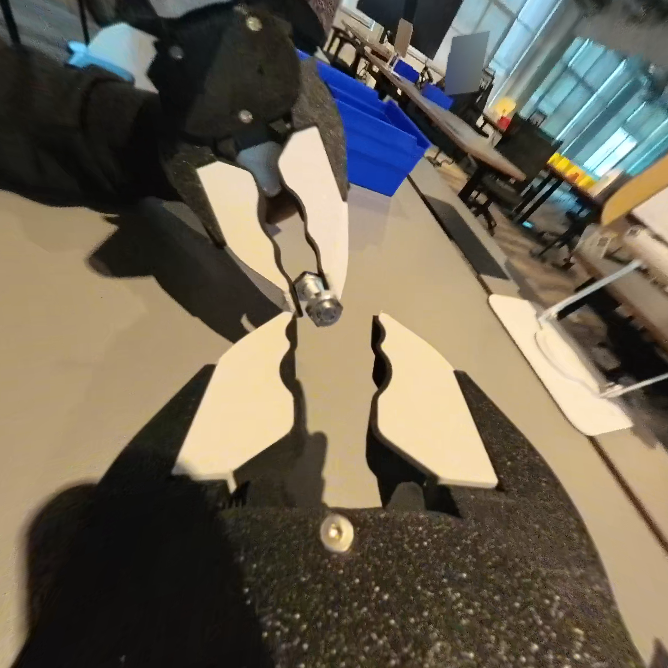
The range from the camera to the spot at pixel x=298, y=84 is 14.3 centimetres.
The range from the camera to the spot at pixel x=474, y=266 is 50.8 centimetres.
The range from the camera to the spot at pixel x=37, y=22 is 193.2 centimetres.
